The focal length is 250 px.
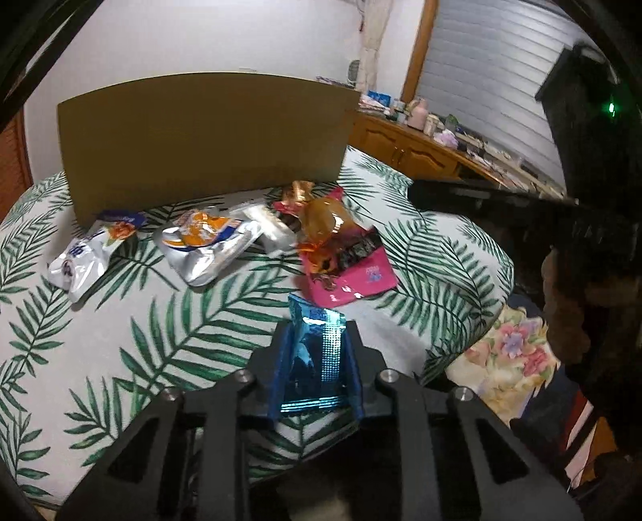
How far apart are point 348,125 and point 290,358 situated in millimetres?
254

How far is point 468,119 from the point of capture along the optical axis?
1295 mm

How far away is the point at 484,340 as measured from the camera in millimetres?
480

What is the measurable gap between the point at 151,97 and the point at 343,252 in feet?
0.639

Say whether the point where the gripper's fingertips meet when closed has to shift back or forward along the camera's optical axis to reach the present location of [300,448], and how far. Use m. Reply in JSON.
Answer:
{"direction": "back", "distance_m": 0.042}

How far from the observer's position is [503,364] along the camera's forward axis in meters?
0.441

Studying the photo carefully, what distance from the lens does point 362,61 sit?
5.061 ft

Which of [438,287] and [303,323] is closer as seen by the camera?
[303,323]

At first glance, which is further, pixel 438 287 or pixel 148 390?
pixel 438 287

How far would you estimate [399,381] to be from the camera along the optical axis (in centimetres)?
7.4

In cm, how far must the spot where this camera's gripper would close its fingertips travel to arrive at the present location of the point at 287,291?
3.6

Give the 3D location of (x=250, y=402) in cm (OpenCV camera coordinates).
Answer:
(-2.2, 4.4, 6.8)

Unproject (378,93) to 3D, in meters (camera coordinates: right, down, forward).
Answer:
(0.525, -1.516, 1.728)

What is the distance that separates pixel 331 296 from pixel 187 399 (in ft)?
0.357

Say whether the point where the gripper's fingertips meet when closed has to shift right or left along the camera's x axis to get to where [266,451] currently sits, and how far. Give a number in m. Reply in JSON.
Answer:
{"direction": "left", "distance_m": 0.023}

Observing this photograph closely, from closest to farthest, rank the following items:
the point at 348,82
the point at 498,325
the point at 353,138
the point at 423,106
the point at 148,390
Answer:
the point at 148,390 → the point at 498,325 → the point at 423,106 → the point at 353,138 → the point at 348,82

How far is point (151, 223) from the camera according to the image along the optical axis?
17.4 cm

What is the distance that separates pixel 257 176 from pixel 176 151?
9.1 cm

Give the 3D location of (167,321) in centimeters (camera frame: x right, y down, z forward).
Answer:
(-8.6, 3.1, 11.8)

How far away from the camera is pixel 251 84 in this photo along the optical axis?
0.162 m

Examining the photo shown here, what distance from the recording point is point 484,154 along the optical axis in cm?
122.8

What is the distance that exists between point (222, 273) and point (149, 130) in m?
0.136

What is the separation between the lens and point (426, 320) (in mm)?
158

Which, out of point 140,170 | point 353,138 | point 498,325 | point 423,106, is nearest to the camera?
point 140,170

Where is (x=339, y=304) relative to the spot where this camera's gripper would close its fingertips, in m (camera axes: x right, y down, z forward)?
(0.013, -0.010, 0.024)

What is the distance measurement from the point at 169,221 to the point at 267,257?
0.097 meters
